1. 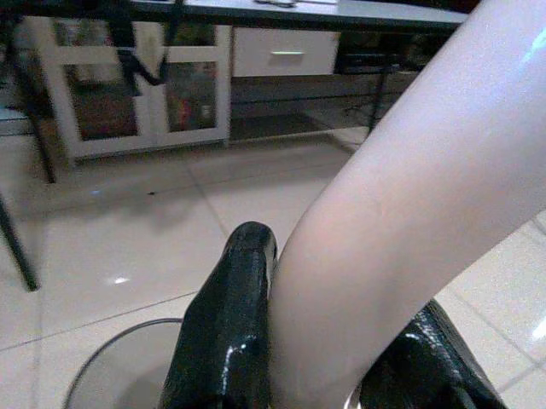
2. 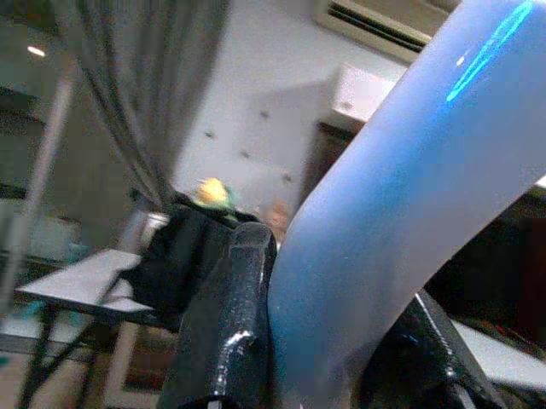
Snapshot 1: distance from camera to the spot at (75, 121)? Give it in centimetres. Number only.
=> 121.6
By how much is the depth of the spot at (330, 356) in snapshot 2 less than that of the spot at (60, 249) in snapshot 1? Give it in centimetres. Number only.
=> 90.1
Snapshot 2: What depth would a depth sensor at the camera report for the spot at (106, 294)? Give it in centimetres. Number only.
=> 78.4
